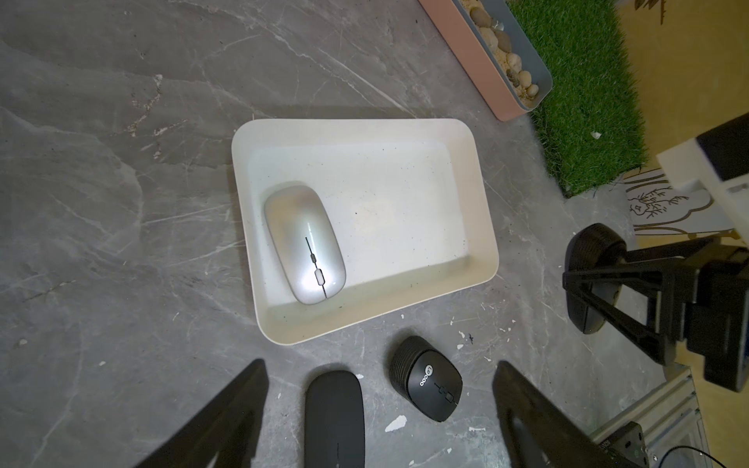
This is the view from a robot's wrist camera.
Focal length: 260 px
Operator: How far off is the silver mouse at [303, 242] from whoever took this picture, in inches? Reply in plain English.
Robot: Measured from the camera, the silver mouse at [303, 242] is 9.8 inches away.
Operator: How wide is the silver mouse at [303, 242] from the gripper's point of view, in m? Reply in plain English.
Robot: The span of the silver mouse at [303, 242] from edge to edge is 0.057 meters.
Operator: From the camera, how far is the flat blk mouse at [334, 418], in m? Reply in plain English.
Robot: The distance between the lens and the flat blk mouse at [334, 418] is 0.244 meters.
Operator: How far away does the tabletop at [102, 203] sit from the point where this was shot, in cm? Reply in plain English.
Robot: The depth of the tabletop at [102, 203] is 21.7 centimeters.
